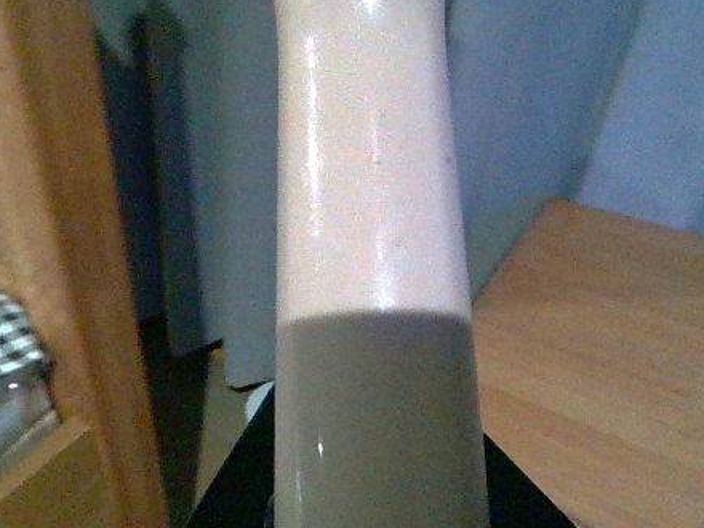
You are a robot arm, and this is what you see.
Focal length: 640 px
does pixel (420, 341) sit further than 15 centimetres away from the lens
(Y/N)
N
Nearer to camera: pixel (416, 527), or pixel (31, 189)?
Closer: pixel (416, 527)
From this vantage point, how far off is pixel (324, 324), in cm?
Around 7.4 centimetres.
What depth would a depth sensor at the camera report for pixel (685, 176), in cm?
Pixel (685, 176) sits about 73.6 centimetres away.
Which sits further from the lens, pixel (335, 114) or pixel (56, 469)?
I'd go with pixel (56, 469).
